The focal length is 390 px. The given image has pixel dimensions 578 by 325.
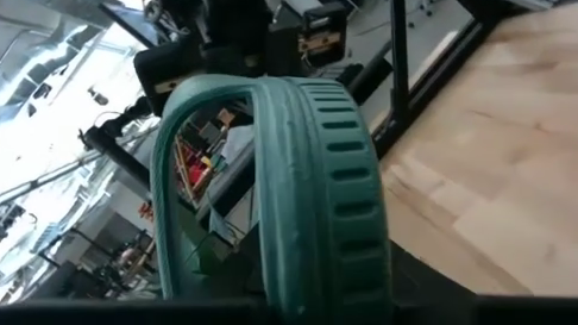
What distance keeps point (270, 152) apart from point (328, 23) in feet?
0.995

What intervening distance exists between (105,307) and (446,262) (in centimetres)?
38.6

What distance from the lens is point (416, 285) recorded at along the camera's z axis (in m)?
0.064

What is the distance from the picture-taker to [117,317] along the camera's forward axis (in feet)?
0.114

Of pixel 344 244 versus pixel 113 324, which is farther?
pixel 344 244

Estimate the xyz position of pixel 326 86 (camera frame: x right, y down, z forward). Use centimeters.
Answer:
(0.8, -1.6, 8.2)

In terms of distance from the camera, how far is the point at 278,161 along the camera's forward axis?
6.7 cm

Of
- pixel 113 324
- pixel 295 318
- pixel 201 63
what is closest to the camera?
pixel 113 324

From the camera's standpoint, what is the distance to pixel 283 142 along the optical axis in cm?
6.8

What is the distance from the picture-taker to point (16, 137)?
361.7 cm

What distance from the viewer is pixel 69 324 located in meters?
0.035

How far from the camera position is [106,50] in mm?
3858

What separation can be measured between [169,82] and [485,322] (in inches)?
12.29

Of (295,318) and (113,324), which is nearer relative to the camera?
(113,324)

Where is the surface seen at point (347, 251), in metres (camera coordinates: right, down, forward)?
(0.009, 0.014, 0.060)

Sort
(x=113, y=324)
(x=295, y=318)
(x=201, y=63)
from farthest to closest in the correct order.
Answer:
(x=201, y=63) → (x=295, y=318) → (x=113, y=324)

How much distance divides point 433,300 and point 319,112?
3.7 cm

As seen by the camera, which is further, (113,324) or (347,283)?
(347,283)

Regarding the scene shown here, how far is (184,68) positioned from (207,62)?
0.79 inches

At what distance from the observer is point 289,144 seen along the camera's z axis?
0.221 ft

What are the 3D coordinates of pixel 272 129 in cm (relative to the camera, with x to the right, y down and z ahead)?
(-0.3, -0.6, 7.1)

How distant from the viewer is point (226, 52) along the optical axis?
308mm
